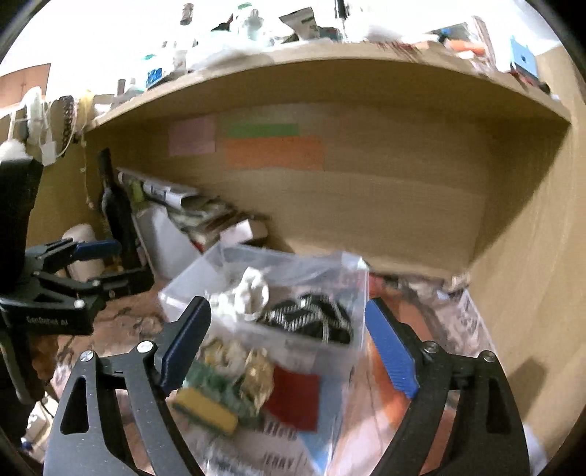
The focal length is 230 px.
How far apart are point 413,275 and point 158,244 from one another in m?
0.502

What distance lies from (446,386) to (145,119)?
53.9cm

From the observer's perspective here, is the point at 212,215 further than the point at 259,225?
No

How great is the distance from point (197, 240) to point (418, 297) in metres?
0.447

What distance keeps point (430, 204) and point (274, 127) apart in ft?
1.041

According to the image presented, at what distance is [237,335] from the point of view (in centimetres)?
24.0

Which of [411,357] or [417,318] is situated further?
[417,318]

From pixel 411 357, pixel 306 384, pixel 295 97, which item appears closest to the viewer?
pixel 411 357

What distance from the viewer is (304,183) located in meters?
0.412

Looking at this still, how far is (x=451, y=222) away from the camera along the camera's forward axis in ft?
1.092

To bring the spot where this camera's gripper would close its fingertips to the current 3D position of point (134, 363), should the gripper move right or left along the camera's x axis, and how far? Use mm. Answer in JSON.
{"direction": "left", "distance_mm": 54}

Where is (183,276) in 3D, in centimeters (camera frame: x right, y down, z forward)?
(-14.8, 4.9, 29.4)

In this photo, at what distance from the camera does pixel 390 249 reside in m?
0.401

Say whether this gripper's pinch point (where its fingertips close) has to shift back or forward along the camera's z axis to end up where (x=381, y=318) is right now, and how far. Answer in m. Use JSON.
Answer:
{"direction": "back", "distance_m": 0.036}

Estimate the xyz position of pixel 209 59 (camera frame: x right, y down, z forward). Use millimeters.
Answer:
(-74, -172, 151)

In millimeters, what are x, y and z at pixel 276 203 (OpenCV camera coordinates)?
(-23, -78, 449)

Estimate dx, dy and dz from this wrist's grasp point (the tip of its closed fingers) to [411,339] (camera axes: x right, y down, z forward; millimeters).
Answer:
(48, 2, -56)

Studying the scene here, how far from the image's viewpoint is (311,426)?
0.570 feet

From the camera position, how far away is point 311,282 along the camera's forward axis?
395 millimetres

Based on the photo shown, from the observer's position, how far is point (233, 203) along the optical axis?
0.483 metres

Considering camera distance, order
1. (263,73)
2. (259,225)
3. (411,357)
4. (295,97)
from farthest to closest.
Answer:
1. (259,225)
2. (295,97)
3. (263,73)
4. (411,357)

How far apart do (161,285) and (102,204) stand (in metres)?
0.193

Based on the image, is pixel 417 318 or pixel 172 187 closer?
pixel 417 318

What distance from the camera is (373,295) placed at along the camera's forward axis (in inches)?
15.27

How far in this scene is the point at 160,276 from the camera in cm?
37.8

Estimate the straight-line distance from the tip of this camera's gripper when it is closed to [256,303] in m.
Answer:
0.204

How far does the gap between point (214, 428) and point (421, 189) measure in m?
0.440
